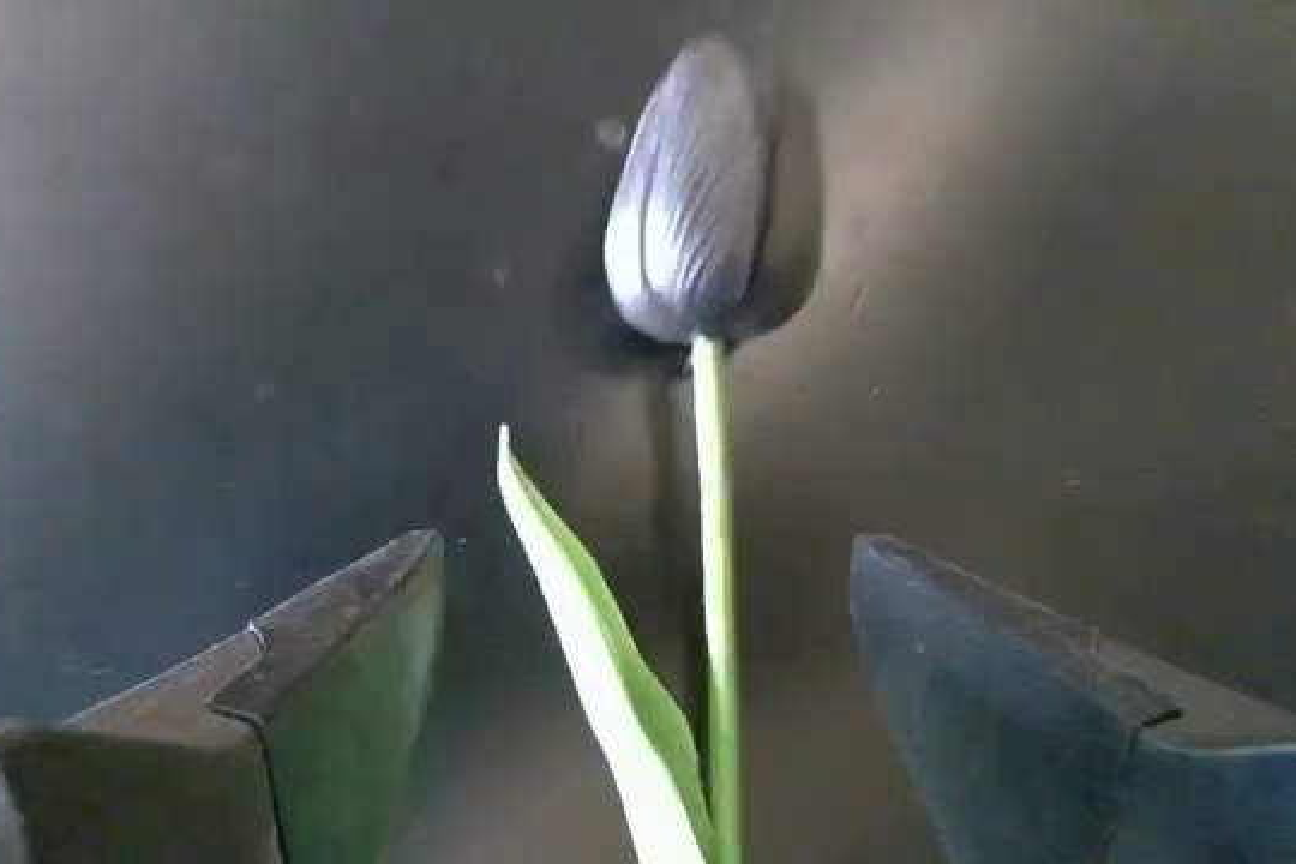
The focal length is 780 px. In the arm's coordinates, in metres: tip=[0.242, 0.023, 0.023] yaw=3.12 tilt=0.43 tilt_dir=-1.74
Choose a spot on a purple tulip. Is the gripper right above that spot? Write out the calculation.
Purple tulip: pixel (690, 195)
Where the gripper would land: (632, 558)
Gap right in the image ≈ 0.004 m
Gap up in the image ≈ 0.053 m
Image right, in the arm's axes = (cos(yaw), sin(yaw)) = (cos(3.12), sin(3.12)) = (-1.000, 0.022)
Image up, in the arm's axes = (-sin(yaw), cos(yaw)) = (-0.022, -1.000)
Move = gap right · image right + gap up · image up = 0.004 · (-1.000, 0.022) + 0.053 · (-0.022, -1.000) = (-0.005, -0.053) m
Target = tip + move = (0.242, 0.023) + (-0.005, -0.053) = (0.237, -0.030) m
Distance to move = √((-0.005)² + (-0.053)²) = 0.053 m
Lined up (within 0.02 m)? 0.053 ≥ 0.02, so no
